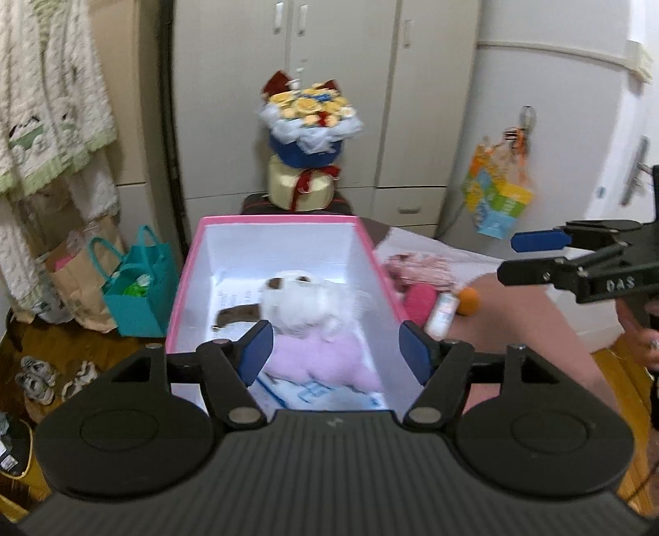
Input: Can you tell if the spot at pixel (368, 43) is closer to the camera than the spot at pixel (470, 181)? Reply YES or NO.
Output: YES.
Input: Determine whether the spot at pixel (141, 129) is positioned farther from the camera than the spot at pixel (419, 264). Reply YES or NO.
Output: YES.
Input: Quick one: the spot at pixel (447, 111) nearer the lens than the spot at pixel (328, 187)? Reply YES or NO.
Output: NO.
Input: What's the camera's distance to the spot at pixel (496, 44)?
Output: About 81.8 cm.
